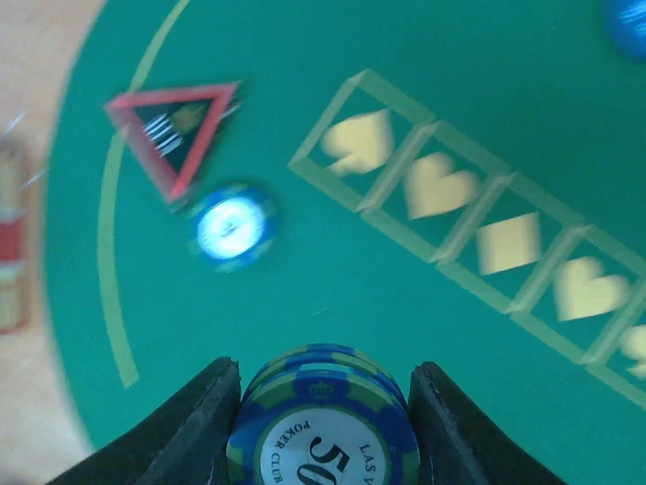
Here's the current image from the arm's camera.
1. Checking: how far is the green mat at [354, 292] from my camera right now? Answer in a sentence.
The depth is 20.1 centimetres.
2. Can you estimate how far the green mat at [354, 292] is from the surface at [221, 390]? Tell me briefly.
~13.3 centimetres
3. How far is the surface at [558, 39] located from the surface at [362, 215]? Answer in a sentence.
My estimate is 13.2 centimetres.
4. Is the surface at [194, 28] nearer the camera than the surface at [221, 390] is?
No.
